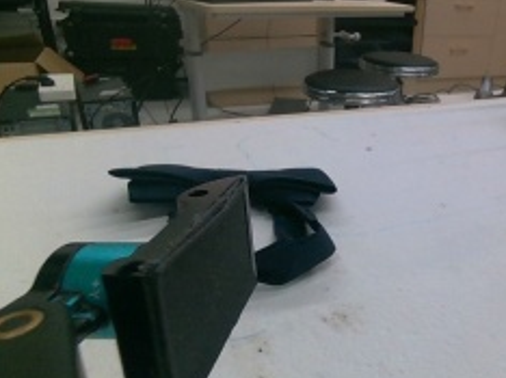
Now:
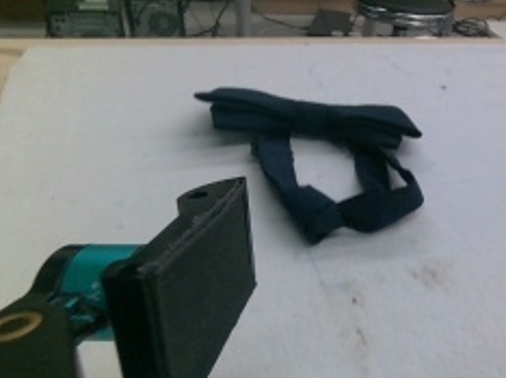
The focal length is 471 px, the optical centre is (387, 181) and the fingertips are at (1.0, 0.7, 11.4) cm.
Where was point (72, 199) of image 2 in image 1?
out of view
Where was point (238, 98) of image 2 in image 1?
[155, 171]
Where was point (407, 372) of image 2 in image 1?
out of view
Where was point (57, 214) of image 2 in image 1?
out of view
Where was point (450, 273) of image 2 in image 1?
[361, 314]
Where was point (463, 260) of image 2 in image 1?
[375, 301]
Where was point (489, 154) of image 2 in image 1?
[408, 203]
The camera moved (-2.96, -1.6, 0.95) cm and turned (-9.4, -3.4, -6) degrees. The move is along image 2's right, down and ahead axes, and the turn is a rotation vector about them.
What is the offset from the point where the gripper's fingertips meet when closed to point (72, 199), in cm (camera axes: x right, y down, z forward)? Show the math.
In image 1: out of view, so can't triangulate
Estimated depth ~ 20.1 cm
Right of the camera ~ -13.6 cm
Down from the camera ~ 0.8 cm
From the fingertips = (right, down, depth) - fingertips = (-13.6, 0.8, 20.1) - (1.0, 0.7, 11.4) = (-14.6, 0.1, 8.7) cm
Between the fingers? no
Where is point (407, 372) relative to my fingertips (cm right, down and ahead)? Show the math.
In image 1: out of view, so can't triangulate
Estimated depth ~ 15.5 cm
Right of the camera = (x - centre x) * depth / focal length = (407 - 387) * 15.5 / 471 = 0.7 cm
Down from the camera = (y - centre y) * depth / focal length = (372 - 181) * 15.5 / 471 = 6.3 cm
From the fingertips = (right, down, depth) - fingertips = (0.7, 6.3, 15.5) - (1.0, 0.7, 11.4) = (-0.3, 5.6, 4.1) cm
Between the fingers? no
